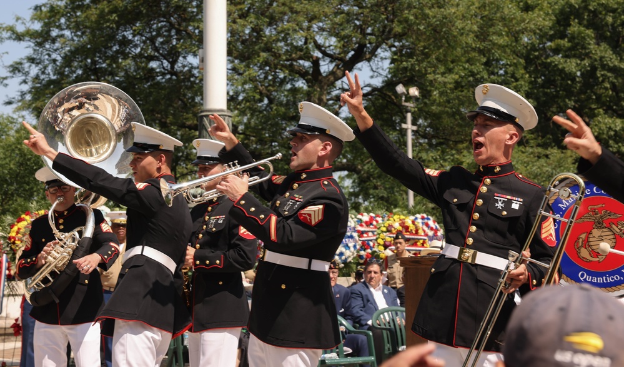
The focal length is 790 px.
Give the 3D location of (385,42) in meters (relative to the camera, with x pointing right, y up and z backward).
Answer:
(2.13, 4.10, -23.16)

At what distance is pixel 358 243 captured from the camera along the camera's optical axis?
13.5 m

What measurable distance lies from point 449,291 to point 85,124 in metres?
3.60

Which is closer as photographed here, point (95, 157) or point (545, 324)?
point (545, 324)

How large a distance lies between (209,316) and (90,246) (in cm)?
157

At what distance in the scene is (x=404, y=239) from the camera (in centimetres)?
1234

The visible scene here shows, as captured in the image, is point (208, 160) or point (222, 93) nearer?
point (208, 160)

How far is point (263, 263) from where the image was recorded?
4.86 metres

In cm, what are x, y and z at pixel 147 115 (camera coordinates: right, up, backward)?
(-453, 187, -2183)

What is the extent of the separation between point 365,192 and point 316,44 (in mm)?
4550

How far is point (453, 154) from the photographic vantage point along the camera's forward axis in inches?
933

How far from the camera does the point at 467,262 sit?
4.13 metres

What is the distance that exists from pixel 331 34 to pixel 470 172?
59.9 feet

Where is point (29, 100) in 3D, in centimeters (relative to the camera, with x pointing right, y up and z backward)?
(-822, 241, -2306)

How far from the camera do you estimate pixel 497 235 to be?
4.15 meters

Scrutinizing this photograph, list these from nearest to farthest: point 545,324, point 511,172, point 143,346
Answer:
point 545,324, point 511,172, point 143,346

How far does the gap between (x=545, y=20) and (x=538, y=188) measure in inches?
950

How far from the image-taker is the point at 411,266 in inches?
232

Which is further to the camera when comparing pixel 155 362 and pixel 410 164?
pixel 155 362

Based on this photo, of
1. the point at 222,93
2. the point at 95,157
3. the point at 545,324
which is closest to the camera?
the point at 545,324

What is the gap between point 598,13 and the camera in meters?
28.3

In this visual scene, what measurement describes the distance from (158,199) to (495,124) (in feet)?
7.52

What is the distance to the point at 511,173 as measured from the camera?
4328 mm
